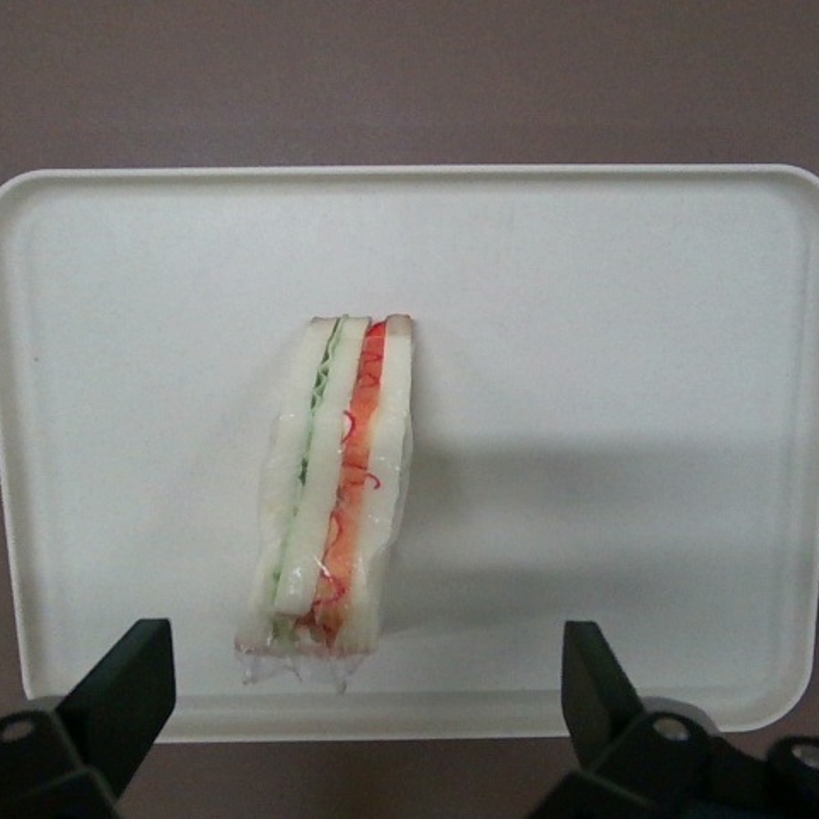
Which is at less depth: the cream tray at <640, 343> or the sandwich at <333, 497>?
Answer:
sandwich
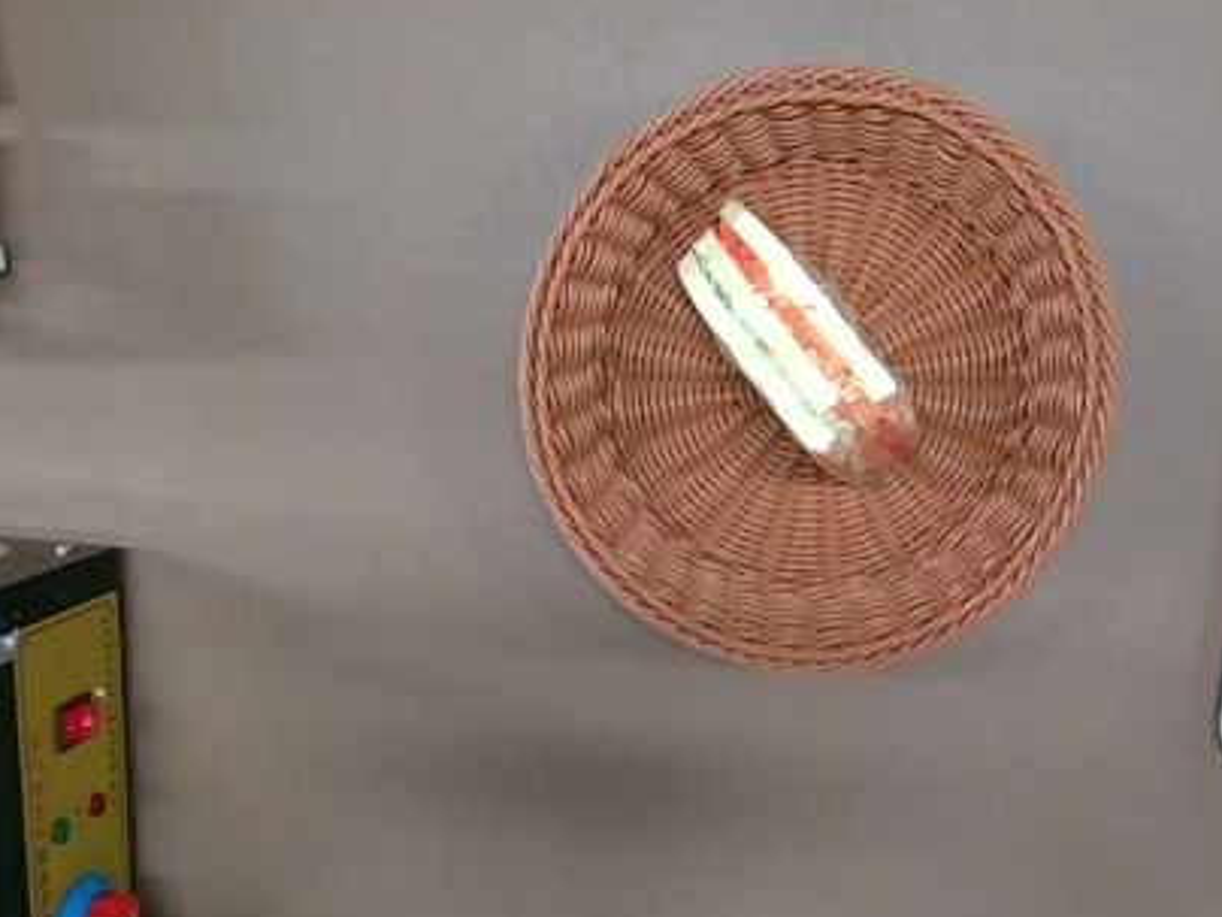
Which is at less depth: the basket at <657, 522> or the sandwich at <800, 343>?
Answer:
sandwich
